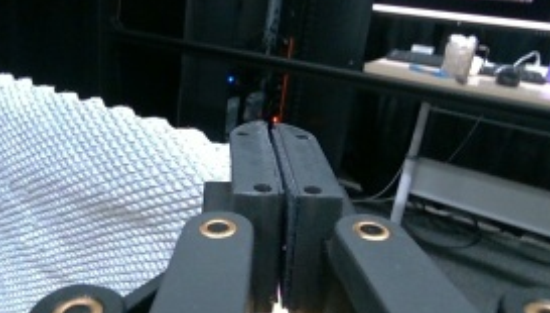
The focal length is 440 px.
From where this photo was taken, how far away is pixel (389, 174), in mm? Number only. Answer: 2077
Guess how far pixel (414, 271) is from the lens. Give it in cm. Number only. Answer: 6.5
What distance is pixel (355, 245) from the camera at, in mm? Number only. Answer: 70
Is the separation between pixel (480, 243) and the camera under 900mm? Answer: No
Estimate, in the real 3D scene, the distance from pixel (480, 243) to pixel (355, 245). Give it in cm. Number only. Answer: 204.4
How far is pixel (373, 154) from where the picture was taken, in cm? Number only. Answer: 209.2
